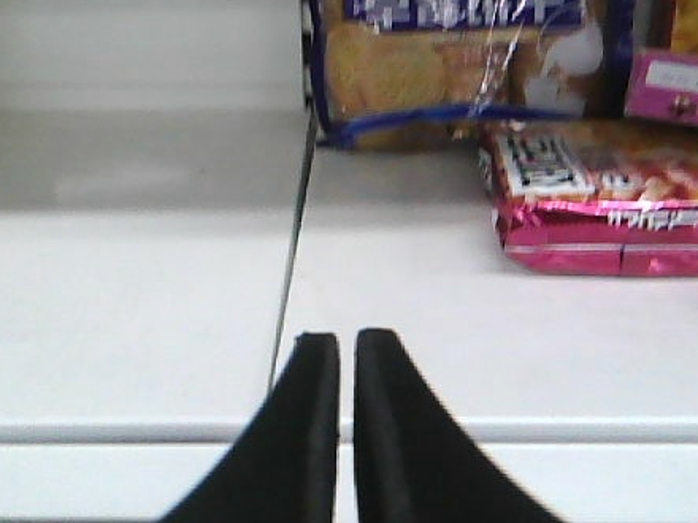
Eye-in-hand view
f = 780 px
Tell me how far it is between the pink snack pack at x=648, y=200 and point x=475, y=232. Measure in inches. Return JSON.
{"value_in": 3.6}
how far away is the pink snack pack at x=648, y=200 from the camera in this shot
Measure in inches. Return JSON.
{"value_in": 12.8}
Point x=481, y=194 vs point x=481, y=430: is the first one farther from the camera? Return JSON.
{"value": true}
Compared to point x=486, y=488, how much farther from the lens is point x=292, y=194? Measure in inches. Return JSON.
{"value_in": 14.5}
